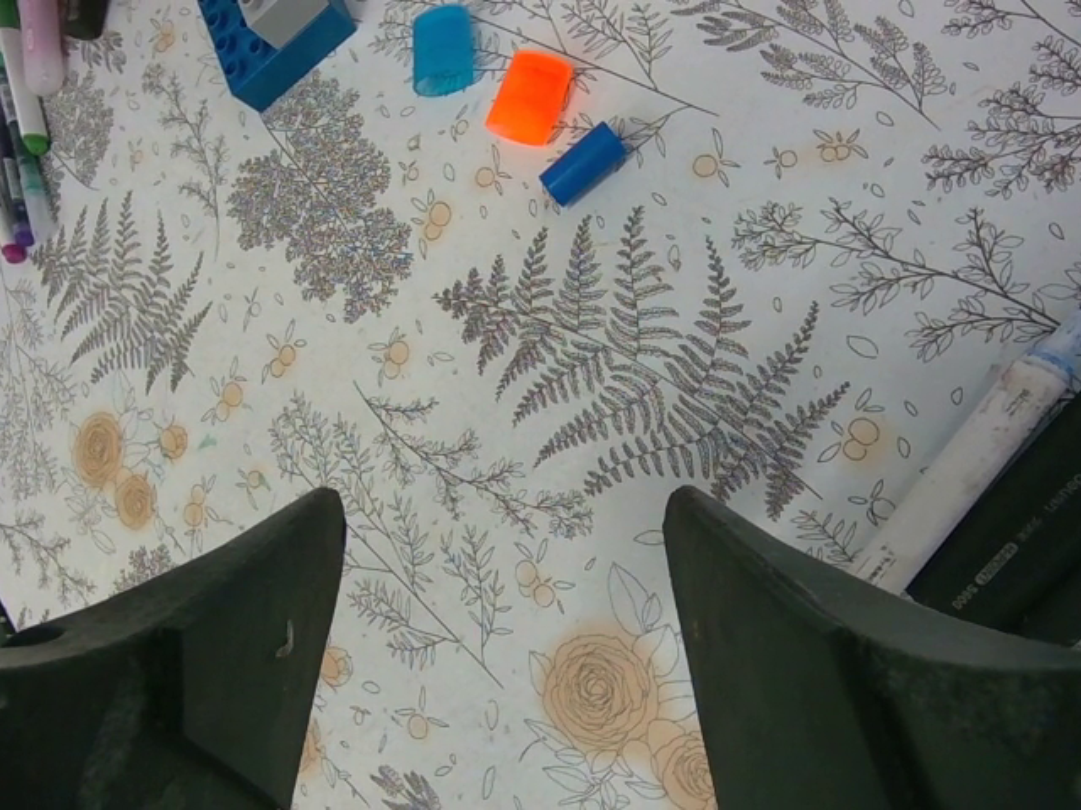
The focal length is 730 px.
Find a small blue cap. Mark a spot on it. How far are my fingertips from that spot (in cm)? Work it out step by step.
Where the fingertips would meet: at (503, 503), depth ~ 14.9 cm
Small blue cap: at (592, 159), depth ~ 26.3 cm
Forward = object depth - fingertip depth = 26.3 - 14.9 = 11.4 cm
Right of the fingertips ~ 3.1 cm
Down from the fingertips ~ -11.0 cm
Straight-line distance = sqrt(forward**2 + right**2 + down**2) = sqrt(11.4**2 + 3.1**2 + (-11.0)**2) = 16.1 cm
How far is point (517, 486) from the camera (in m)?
0.276
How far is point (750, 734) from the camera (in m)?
0.097
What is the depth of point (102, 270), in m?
0.397
